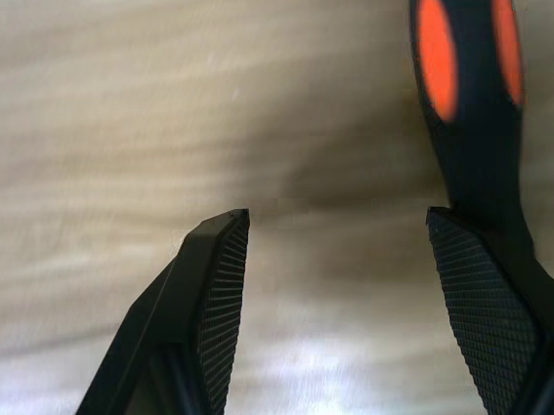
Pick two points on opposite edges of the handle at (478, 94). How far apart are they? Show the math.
Physical span ≈ 2.4 cm
Opposite edges: (420, 101), (523, 89)
Span in the image = sqrt((523 - 420)^2 + (101 - 89)^2) = 104 px
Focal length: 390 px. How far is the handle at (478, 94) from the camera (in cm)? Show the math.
Distance = focal length * physical span / span in the image = 390 * 2.4 / 104 = 9.0 cm
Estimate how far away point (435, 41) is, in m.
0.094
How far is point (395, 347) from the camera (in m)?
0.116
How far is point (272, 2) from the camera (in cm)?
12.2
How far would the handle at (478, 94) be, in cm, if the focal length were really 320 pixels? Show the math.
Distance = focal length * physical span / span in the image = 320 * 2.4 / 104 = 7.4 cm
